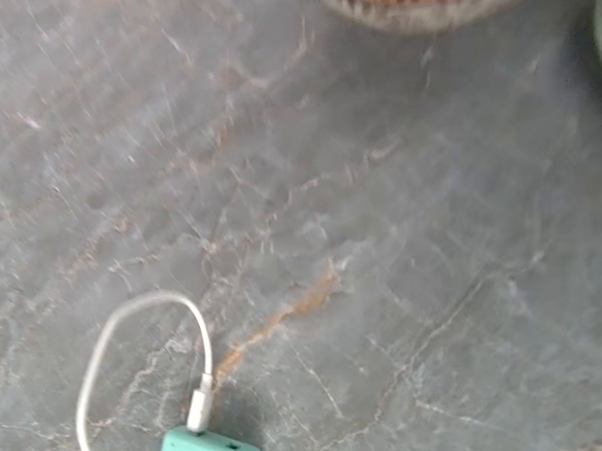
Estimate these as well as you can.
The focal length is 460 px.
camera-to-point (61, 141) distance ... 25.2 centimeters
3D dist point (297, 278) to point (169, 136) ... 9.9 centimeters
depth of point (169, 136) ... 24.0 centimeters
